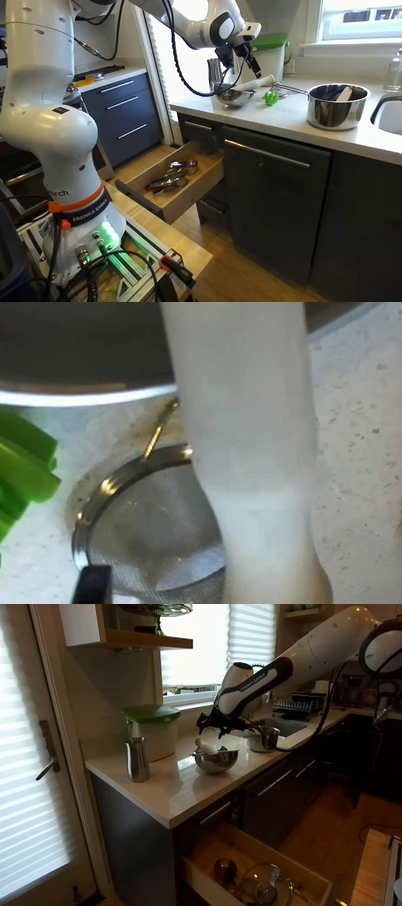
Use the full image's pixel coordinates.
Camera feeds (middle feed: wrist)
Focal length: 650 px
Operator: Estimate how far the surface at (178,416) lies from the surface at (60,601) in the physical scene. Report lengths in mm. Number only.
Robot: 133
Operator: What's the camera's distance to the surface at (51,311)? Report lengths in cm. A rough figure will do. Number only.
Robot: 22
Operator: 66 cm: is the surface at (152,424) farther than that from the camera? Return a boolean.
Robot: false
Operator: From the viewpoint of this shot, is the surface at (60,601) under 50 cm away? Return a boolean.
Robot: true
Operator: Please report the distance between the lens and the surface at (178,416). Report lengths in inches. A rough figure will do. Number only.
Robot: 11
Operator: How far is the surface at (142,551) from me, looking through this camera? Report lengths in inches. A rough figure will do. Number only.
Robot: 12
